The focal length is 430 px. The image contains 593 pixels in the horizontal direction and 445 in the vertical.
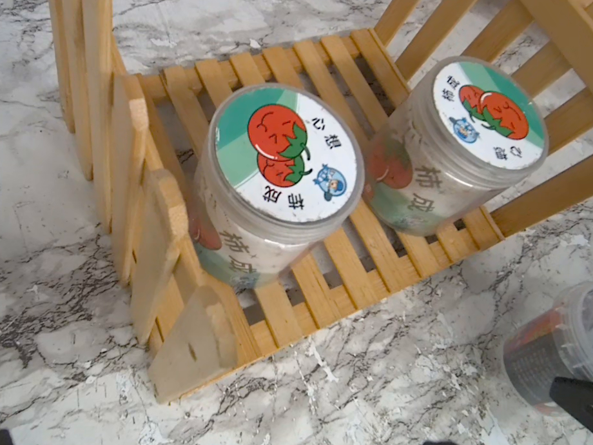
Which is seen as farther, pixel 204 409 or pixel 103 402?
pixel 204 409

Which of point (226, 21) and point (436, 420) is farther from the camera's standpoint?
point (226, 21)

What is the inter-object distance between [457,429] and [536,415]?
2.70 inches

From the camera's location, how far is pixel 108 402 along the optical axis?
0.780 ft

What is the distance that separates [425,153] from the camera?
0.283 metres

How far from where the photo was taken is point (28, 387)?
0.223m

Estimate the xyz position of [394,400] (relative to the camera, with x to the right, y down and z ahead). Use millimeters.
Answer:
(62, 112, 312)

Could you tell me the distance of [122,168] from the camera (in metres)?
0.161

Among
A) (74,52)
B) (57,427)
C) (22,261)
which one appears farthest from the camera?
(22,261)

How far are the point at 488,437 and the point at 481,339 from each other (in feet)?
0.208

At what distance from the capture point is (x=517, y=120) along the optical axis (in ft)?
0.965

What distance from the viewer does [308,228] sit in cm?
20.9

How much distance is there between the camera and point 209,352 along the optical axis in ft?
0.391

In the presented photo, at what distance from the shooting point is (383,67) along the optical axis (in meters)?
0.406

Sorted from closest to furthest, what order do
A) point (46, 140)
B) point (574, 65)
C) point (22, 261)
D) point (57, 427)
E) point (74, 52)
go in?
point (74, 52), point (57, 427), point (22, 261), point (46, 140), point (574, 65)

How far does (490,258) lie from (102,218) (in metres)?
0.311

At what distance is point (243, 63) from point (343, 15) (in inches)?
5.93

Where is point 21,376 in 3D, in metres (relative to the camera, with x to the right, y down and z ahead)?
(-0.157, 0.083, 0.223)

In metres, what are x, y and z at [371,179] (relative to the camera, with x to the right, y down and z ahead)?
(0.050, -0.029, 0.327)

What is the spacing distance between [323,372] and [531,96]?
21.3 centimetres

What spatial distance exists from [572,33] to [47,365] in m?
0.363

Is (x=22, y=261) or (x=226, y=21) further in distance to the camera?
(x=226, y=21)

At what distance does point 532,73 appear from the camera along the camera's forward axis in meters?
0.323
